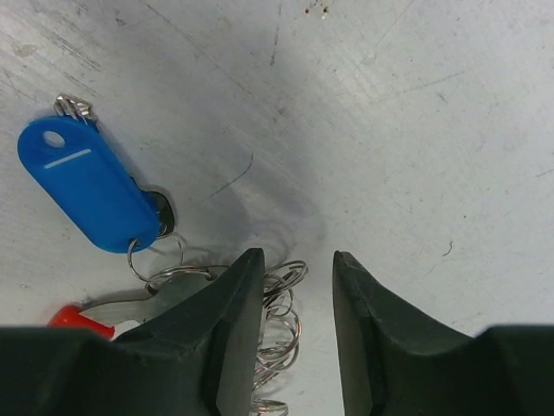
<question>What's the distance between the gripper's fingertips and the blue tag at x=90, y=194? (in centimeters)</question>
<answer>Approximately 6.9 cm.</answer>
